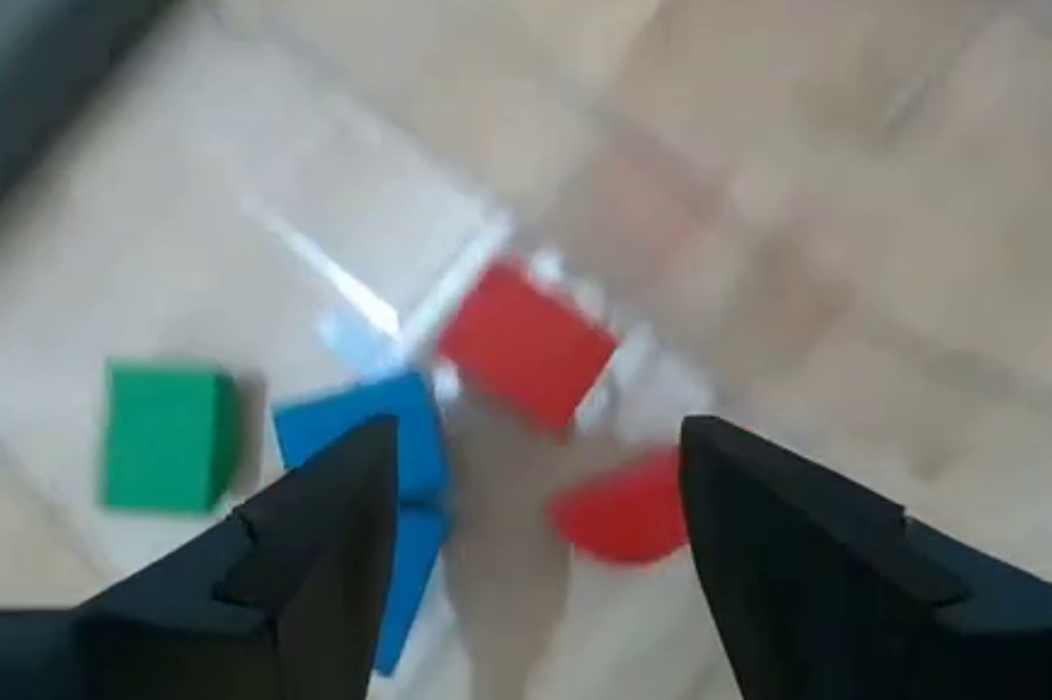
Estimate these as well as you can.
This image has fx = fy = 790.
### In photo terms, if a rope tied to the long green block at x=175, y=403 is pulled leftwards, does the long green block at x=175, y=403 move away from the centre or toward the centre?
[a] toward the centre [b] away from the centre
[b] away from the centre

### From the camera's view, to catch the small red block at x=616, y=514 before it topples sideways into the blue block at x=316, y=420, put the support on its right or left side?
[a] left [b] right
[a] left

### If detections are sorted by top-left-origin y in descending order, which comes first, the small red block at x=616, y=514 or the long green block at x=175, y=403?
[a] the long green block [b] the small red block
[b] the small red block

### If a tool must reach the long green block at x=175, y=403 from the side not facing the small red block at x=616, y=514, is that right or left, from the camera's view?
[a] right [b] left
[b] left

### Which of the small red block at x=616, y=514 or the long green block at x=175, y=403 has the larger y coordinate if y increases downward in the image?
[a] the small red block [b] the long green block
[a] the small red block

